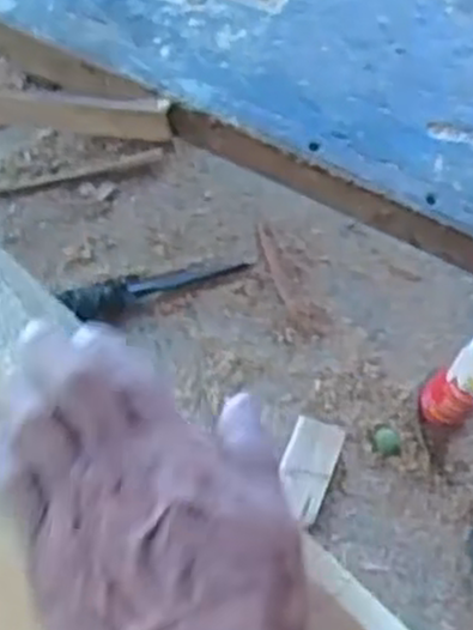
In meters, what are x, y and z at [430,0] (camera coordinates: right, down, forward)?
(0.182, -0.295, 0.879)

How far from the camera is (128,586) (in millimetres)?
311

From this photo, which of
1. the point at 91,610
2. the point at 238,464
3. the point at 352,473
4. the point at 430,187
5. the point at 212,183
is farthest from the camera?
the point at 212,183

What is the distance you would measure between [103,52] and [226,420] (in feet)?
1.742

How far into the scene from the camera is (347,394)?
3.990 ft

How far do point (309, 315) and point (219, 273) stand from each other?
134mm

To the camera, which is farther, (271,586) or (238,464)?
(238,464)

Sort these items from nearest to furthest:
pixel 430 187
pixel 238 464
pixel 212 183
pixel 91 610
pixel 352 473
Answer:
pixel 91 610, pixel 238 464, pixel 430 187, pixel 352 473, pixel 212 183

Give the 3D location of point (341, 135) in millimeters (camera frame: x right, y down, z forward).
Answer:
(90, -153, 799)

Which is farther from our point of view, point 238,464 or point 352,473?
point 352,473

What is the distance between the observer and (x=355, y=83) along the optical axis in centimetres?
83.0

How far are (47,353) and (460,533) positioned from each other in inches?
35.48

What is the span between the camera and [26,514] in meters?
0.328

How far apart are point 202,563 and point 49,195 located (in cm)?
106.8

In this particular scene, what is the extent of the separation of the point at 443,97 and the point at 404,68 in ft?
0.154

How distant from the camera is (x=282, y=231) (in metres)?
1.320

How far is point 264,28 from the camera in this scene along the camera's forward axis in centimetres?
84.5

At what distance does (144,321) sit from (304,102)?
0.498 metres

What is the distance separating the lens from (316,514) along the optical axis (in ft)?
3.738

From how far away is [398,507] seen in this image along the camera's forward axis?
1.157 meters

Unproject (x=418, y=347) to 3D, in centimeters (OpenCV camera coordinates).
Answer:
(24.2, 4.4, 125.0)

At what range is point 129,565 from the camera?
31.2cm

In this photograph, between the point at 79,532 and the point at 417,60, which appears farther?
the point at 417,60
